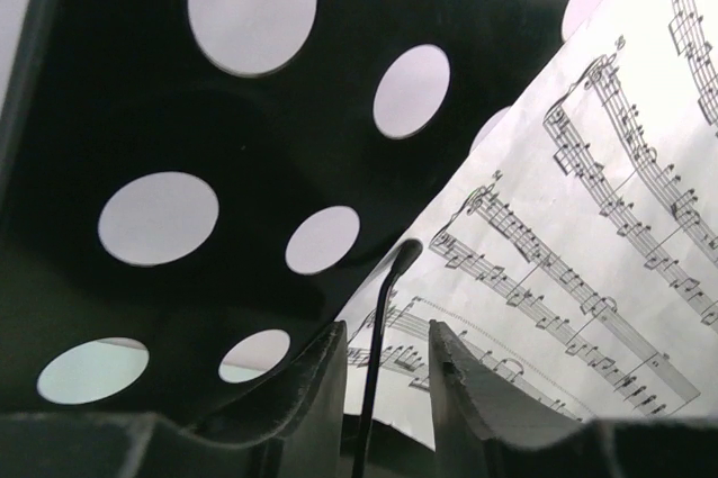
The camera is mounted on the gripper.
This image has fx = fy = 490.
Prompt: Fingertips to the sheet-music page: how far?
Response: Looks like 114 millimeters.

